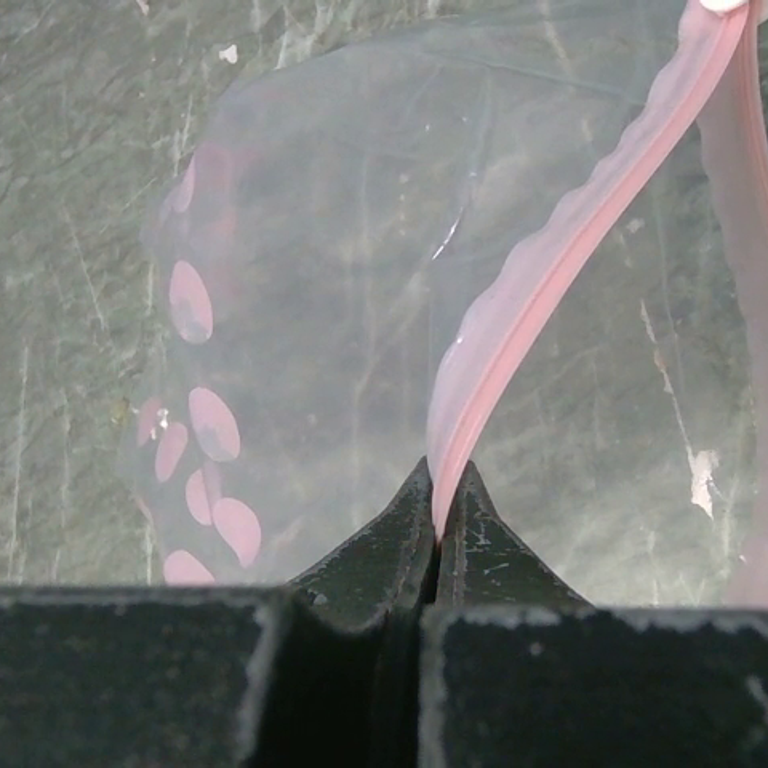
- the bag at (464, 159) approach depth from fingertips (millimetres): 249
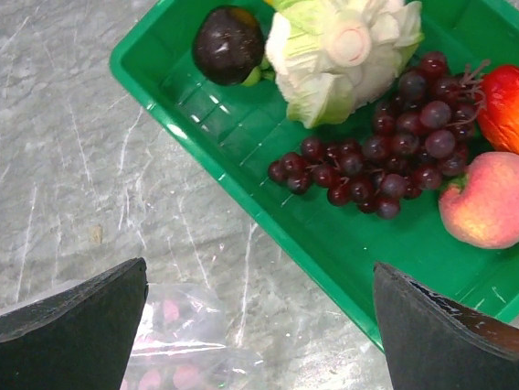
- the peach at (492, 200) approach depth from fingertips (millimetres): 115
